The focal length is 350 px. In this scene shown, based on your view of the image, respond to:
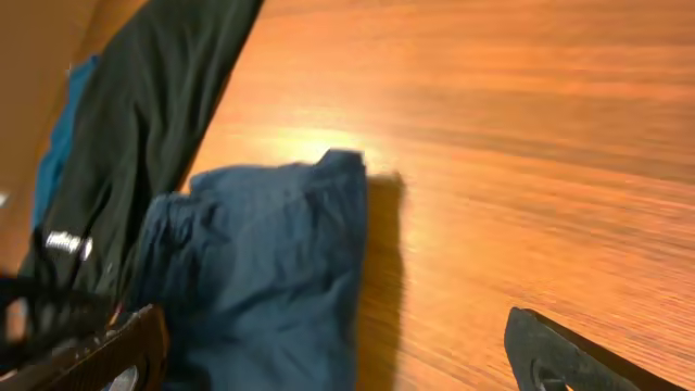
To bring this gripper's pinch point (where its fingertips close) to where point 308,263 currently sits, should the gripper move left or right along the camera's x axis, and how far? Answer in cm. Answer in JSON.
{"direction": "left", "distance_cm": 2.6}

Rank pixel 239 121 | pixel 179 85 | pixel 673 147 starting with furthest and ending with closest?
pixel 179 85 → pixel 239 121 → pixel 673 147

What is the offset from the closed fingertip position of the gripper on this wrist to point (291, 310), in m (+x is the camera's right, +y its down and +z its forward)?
(-0.038, 0.050, 0.163)

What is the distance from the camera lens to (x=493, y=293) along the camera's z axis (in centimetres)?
25.0

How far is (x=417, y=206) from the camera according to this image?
0.957 ft

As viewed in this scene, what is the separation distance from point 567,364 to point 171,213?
1.067 feet

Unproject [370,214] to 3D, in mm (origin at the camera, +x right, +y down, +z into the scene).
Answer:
(23, 18, 310)

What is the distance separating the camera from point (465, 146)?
0.285 m

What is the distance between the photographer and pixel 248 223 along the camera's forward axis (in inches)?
11.50

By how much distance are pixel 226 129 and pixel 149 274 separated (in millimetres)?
193

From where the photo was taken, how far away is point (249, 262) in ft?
0.894

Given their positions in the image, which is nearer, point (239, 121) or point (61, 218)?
point (239, 121)

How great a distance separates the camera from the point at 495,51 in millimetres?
292

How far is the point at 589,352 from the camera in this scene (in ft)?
0.223

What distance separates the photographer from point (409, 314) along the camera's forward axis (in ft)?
0.897

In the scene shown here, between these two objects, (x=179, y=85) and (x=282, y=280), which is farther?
(x=179, y=85)

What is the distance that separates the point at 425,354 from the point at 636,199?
0.177m

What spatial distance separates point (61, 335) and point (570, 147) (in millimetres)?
383

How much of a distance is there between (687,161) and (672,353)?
0.116 metres

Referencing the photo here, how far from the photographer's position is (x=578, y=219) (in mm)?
237

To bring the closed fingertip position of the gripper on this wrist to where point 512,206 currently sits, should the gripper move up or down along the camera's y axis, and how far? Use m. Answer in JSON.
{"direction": "up", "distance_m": 0.026}

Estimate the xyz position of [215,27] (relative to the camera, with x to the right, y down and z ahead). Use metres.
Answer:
(-0.174, -0.225, 0.473)

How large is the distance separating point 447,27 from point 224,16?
0.308 m

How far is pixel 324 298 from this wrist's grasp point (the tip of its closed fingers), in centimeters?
16.9

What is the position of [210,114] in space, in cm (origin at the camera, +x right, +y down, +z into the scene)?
(-17.0, -10.1, 44.5)

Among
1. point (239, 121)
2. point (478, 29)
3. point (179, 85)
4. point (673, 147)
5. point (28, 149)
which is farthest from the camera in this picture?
point (28, 149)
